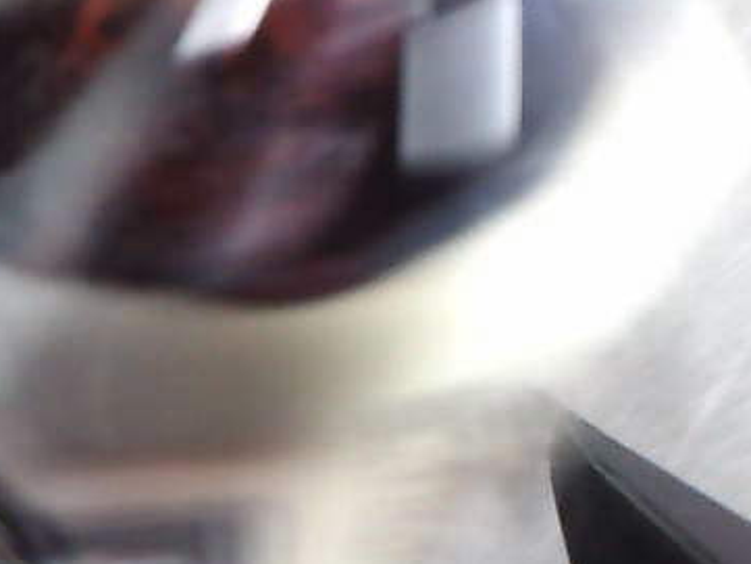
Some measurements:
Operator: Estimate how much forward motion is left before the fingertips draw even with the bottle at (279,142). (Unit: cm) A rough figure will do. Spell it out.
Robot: seventeen centimetres
